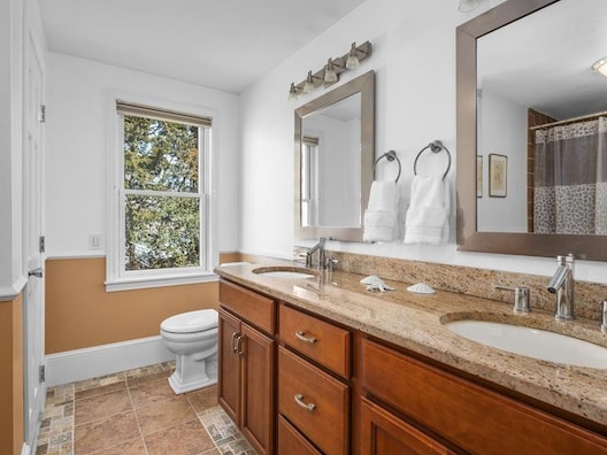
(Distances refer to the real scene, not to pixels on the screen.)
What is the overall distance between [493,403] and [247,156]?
2.77 metres

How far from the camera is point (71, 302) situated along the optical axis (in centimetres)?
257

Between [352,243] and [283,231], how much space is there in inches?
30.7

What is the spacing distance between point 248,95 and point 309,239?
1597 millimetres

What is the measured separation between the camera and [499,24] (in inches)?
49.8

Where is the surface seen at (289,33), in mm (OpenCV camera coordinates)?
(-91, -1251, 2205)

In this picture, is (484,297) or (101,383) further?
(101,383)

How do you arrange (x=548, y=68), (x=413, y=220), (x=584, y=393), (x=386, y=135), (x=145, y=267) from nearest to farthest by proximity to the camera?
(x=584, y=393) → (x=548, y=68) → (x=413, y=220) → (x=386, y=135) → (x=145, y=267)

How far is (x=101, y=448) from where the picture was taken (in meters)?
1.80

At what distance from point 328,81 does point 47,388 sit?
9.29 ft

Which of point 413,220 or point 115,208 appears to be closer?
point 413,220

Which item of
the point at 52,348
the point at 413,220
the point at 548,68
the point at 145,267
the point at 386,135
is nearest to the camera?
the point at 548,68

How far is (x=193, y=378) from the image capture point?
8.10 ft

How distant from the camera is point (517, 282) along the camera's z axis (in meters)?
1.20

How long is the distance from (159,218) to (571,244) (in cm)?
283

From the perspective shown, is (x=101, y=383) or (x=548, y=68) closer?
(x=548, y=68)

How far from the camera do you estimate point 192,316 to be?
257cm

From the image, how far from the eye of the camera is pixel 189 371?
2.46 metres

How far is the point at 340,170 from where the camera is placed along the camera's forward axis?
2050 millimetres

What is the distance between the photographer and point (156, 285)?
2.89 metres

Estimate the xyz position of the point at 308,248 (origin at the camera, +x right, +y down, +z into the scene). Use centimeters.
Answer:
(4, 14, 232)

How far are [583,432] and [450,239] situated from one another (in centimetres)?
94

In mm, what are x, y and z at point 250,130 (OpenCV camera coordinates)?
(-479, -875, 3081)
